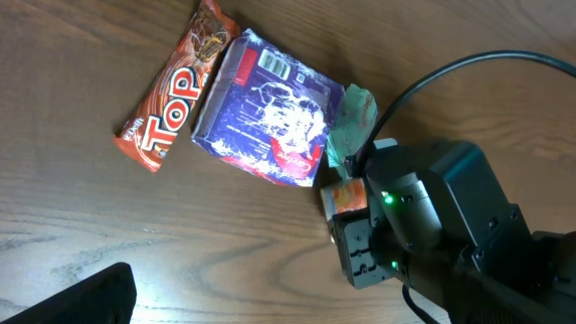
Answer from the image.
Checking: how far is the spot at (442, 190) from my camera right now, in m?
0.182 meters
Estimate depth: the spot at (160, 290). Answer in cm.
33.6 centimeters
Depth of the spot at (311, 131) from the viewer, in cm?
33.8 centimeters
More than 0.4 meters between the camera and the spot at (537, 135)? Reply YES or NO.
YES
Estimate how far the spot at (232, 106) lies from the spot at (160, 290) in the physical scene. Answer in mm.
204 millimeters
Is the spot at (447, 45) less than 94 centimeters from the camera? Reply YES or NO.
YES
